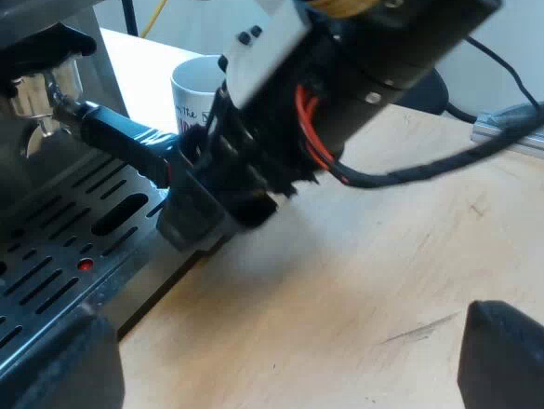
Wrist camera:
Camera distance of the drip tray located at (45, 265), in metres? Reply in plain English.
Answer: The drip tray located at (45, 265) is at a depth of 0.406 m.
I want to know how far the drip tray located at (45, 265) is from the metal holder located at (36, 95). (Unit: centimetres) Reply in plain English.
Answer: The drip tray located at (45, 265) and the metal holder located at (36, 95) are 12.2 cm apart.
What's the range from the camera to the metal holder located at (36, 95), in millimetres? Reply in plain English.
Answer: The metal holder located at (36, 95) is at a depth of 360 mm.
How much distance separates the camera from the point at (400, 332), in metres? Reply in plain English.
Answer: From the viewpoint of this photo, the point at (400, 332) is 0.425 m away.
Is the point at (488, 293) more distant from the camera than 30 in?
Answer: no
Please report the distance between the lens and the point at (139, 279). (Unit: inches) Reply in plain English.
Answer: From where the picture was taken, the point at (139, 279) is about 16.0 in away.
